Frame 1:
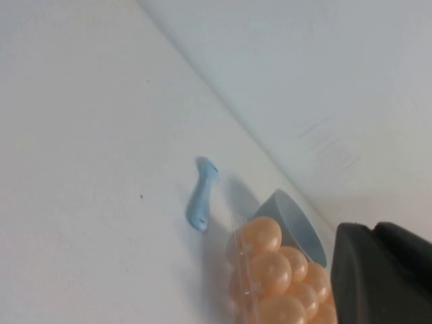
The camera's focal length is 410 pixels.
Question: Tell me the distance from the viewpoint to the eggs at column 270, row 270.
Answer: 37.3 centimeters

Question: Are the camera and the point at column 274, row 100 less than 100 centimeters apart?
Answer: Yep

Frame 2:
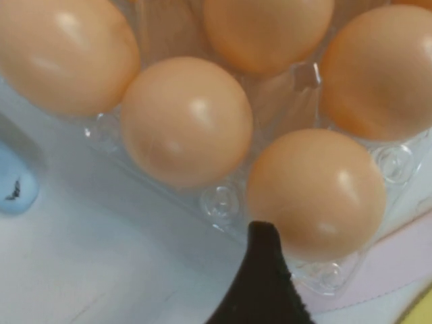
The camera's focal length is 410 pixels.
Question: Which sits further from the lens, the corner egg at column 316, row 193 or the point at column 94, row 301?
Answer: The point at column 94, row 301

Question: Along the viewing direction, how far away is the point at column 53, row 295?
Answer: 18.6 centimeters

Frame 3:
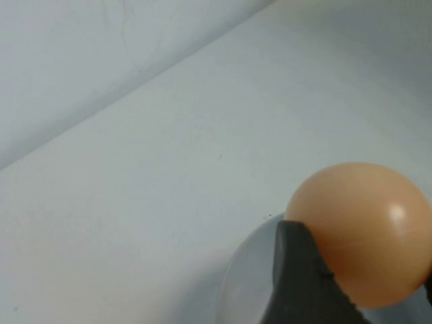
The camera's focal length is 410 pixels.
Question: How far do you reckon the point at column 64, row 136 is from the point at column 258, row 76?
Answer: 22.7 centimeters

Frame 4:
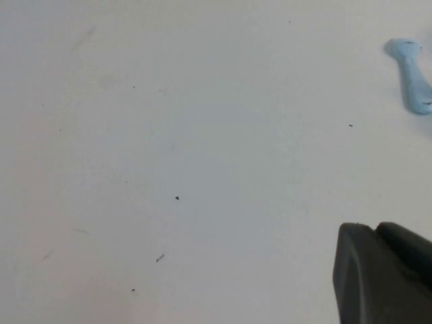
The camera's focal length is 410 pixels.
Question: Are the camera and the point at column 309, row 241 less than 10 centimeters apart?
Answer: Nope

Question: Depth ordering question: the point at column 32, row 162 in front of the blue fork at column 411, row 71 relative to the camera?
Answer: Yep

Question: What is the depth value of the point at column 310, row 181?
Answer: 31.3 centimeters

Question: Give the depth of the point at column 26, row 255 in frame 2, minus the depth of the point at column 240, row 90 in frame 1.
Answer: -63.3 centimeters

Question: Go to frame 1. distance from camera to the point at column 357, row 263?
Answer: 9.3 centimeters

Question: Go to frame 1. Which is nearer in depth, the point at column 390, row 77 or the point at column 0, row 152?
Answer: The point at column 0, row 152

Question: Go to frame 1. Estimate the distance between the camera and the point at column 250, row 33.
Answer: 75.8 centimeters

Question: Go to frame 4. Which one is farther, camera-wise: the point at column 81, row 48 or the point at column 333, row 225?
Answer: The point at column 81, row 48

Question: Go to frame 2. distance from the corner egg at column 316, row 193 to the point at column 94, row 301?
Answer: 11.9 centimeters

